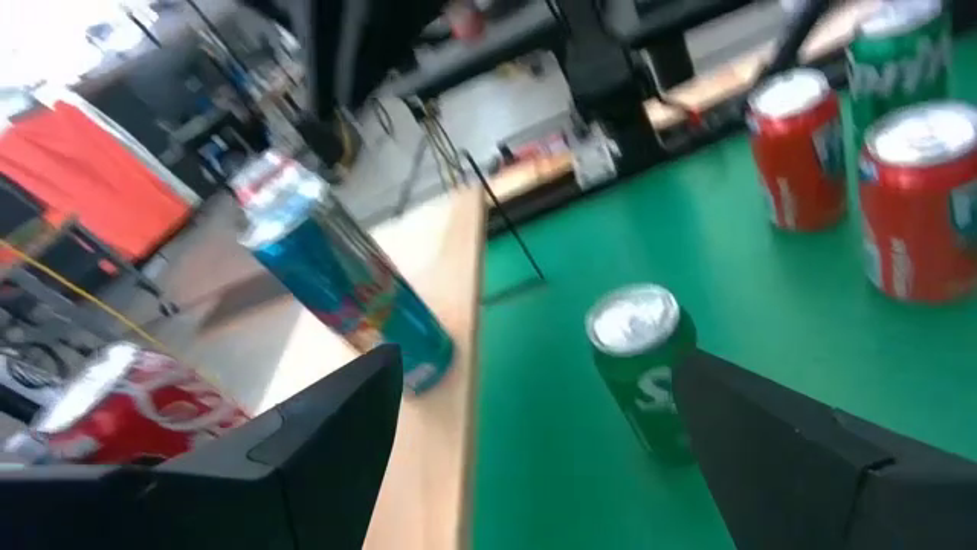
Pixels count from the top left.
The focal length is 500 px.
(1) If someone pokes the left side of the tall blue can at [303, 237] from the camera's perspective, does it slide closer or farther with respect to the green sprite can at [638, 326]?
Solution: closer
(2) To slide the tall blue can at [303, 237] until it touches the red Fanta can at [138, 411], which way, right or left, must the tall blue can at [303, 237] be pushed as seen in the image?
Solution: left
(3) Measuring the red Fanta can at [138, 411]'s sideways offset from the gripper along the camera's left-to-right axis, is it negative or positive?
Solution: negative
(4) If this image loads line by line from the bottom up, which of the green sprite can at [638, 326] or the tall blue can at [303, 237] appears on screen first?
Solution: the green sprite can
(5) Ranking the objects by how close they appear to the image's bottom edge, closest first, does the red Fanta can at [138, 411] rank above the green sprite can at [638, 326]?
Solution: yes
